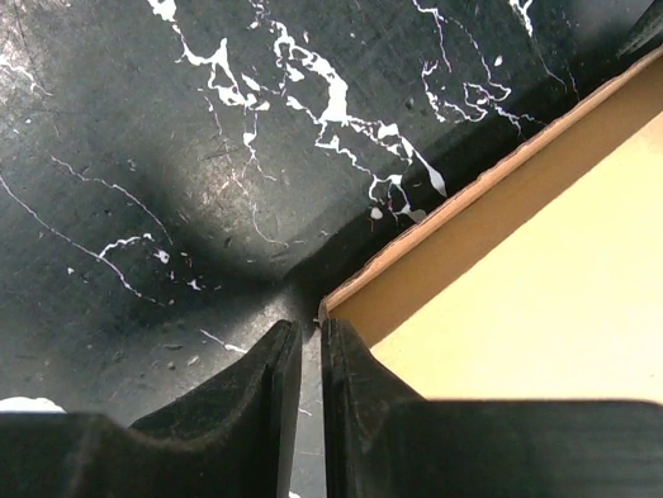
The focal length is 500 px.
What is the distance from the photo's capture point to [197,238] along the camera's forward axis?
6.09 inches

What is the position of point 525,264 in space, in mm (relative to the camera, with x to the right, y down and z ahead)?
(65, 5, 166)

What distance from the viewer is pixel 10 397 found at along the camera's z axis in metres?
0.143

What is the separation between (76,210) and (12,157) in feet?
0.066

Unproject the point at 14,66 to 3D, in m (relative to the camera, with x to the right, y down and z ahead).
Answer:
(-0.081, -0.046, 0.128)

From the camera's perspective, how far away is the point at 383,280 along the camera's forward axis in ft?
0.552

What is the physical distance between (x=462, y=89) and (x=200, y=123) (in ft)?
0.306

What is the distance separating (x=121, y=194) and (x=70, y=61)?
3.6 cm

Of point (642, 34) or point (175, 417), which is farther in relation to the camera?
point (642, 34)

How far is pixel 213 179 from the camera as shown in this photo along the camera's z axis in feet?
0.502

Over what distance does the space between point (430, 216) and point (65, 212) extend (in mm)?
116

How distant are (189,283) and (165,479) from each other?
113 millimetres

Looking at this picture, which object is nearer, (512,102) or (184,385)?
(184,385)

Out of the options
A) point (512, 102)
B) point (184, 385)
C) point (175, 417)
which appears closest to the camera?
point (175, 417)

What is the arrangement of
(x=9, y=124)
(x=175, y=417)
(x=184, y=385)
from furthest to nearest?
(x=184, y=385), (x=9, y=124), (x=175, y=417)

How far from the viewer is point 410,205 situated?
0.182 metres

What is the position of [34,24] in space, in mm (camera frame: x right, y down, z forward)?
(-75, -57, 128)

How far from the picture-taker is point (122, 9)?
135 mm

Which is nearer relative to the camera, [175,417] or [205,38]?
[175,417]

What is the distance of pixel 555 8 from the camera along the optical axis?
0.189 meters

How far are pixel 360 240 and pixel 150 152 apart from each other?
0.074 metres

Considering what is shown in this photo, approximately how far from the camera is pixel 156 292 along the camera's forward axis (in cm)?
15.3

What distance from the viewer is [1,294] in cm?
13.7
